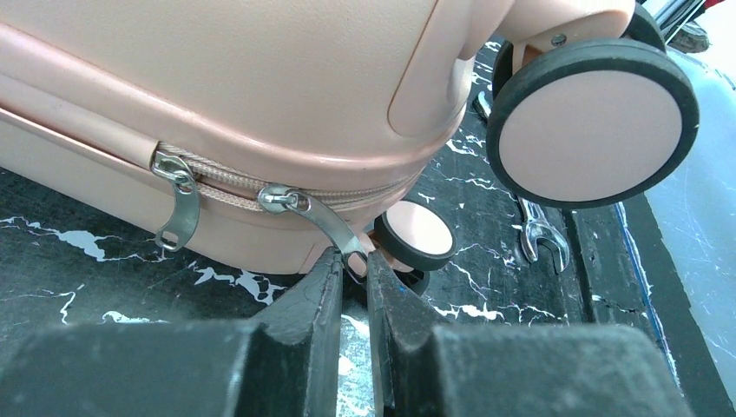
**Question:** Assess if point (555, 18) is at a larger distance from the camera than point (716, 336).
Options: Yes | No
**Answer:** No

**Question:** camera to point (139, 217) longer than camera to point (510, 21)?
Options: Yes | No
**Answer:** Yes

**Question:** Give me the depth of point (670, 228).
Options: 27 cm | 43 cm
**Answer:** 43 cm

